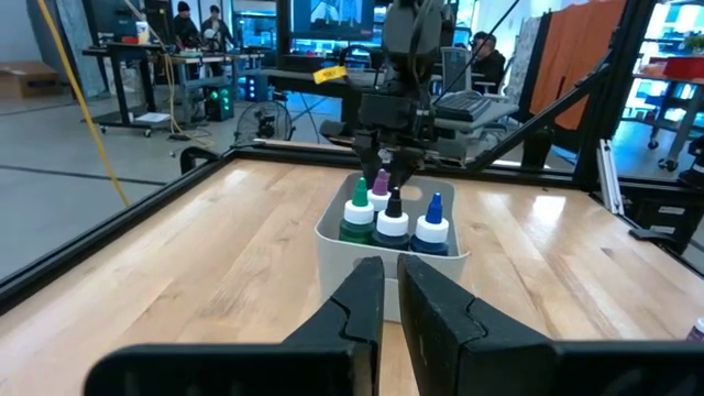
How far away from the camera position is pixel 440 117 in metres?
1.014

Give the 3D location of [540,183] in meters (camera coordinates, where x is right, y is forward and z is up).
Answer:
(0.386, 0.736, 0.040)

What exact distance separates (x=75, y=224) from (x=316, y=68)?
1854 mm

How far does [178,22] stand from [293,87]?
372.4 cm

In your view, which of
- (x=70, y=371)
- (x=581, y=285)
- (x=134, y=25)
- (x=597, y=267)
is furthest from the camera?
(x=134, y=25)

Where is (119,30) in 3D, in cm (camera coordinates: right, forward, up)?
(-252.9, 378.6, 184.8)

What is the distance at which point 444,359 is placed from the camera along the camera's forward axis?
6.9 centimetres

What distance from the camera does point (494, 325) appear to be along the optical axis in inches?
2.50

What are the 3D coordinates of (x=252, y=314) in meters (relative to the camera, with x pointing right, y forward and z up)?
(-0.098, 0.340, -0.107)

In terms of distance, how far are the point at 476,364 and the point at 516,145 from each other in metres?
0.764

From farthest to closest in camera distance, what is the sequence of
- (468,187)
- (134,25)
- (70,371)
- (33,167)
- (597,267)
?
(134,25) → (33,167) → (468,187) → (597,267) → (70,371)

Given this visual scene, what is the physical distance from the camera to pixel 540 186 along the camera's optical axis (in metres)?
0.731

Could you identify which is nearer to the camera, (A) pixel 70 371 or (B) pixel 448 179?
(A) pixel 70 371

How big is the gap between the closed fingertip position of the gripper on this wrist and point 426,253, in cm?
20.9

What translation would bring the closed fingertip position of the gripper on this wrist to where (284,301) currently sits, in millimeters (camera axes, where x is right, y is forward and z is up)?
(-81, 248, -81)

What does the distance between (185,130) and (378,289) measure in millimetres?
4885

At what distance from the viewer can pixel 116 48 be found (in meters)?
3.626

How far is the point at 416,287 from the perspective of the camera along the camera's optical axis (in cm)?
8.4

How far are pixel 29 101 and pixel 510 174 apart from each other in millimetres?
6533

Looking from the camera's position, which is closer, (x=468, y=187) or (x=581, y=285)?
(x=581, y=285)

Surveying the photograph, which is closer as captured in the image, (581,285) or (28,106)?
(581,285)

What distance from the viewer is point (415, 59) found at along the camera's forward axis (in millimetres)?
369

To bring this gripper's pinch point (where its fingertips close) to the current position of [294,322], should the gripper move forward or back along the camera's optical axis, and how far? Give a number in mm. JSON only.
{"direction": "forward", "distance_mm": 222}

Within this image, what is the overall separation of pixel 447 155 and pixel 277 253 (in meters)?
0.234

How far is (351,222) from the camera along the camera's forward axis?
12.98 inches

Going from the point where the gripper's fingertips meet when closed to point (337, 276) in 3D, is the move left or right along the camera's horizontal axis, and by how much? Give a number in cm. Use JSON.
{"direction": "left", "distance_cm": 2.6}

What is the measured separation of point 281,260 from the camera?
426 mm
